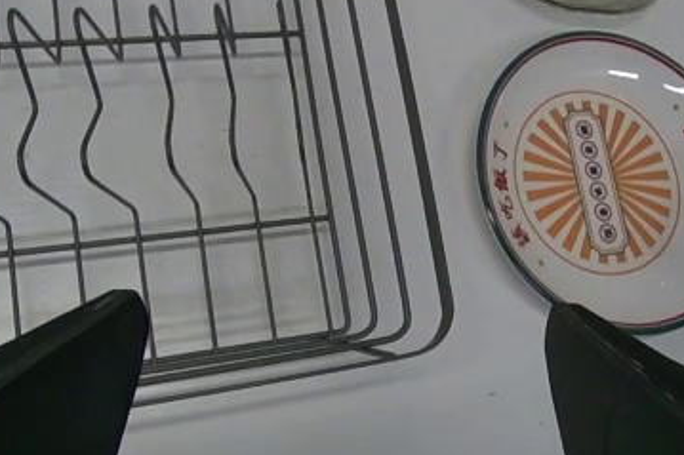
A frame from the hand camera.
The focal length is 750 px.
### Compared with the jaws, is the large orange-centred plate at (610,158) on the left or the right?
right

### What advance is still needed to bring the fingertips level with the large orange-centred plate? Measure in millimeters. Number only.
269

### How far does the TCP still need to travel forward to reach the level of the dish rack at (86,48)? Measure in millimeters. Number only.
259

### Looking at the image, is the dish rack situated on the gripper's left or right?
left

